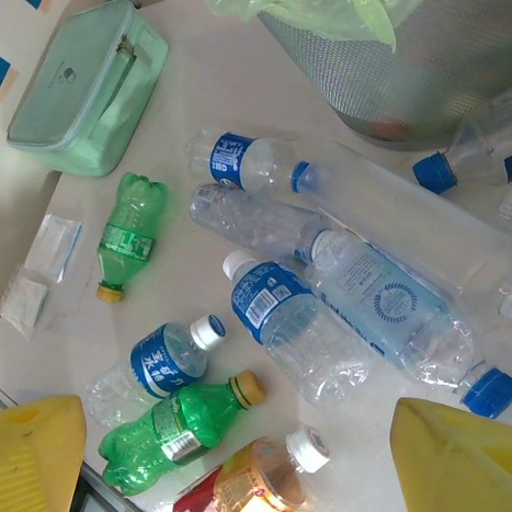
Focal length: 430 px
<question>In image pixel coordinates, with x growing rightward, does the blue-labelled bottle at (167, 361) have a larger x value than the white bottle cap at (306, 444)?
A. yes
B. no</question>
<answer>B</answer>
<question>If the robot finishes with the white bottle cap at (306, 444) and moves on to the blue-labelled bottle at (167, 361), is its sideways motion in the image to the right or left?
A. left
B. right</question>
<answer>A</answer>
